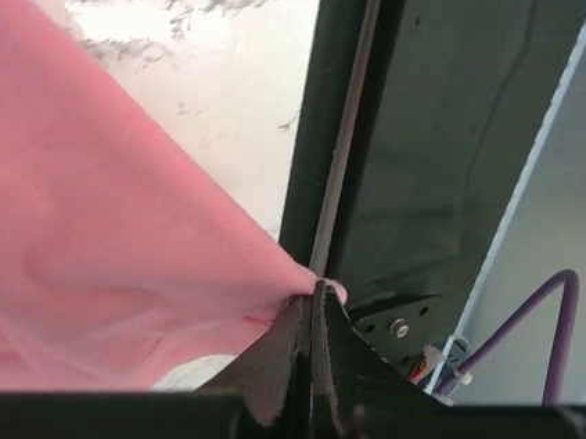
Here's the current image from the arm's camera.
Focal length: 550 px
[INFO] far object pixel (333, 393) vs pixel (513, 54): Pixel (513, 54).
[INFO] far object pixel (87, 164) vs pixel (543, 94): Pixel (543, 94).
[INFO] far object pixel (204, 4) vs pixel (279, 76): Pixel (279, 76).
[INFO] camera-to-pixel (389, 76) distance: 216 mm.
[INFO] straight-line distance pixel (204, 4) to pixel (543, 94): 185 mm.
